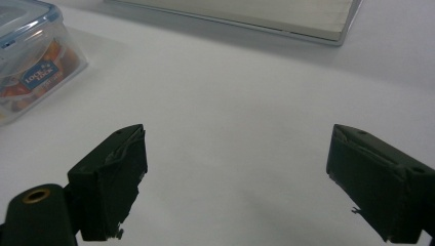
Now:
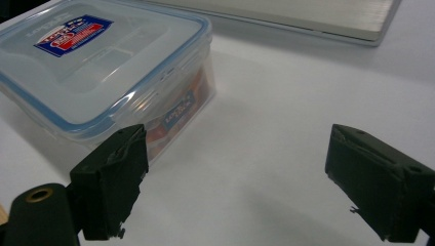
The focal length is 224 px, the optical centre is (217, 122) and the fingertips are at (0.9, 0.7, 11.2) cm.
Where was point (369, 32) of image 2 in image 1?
[330, 32]
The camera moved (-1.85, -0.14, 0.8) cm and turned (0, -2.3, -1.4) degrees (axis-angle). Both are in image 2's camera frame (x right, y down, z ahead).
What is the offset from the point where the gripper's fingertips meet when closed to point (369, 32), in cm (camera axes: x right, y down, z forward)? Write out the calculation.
In image 1: (330, 32)
Lens distortion: small
With the camera's turn undone = (330, 32) rotated by (0, 2.3, 1.4) degrees = (344, 33)
Disparity in x = 344 − 369 = -25 px
Pixels from centre = 344 − 217 = 127 px
Depth = (focal length × move right − pixels from centre × move ahead) / disparity = (224 × (-1.85) − 127 × 0.8) / (-25) = (-414.4 − 101.6) / (-25) = -516 / (-25) = 20.6 cm
Right of the camera ≈ 14.2 cm
Down from the camera ≈ -8.4 cm
From the fingertips = (right, down, depth) − fingertips = (14.2, -8.4, 20.6) − (0.9, 0.7, 11.2) = (13.3, -9.1, 9.4) cm
Between the fingers? no
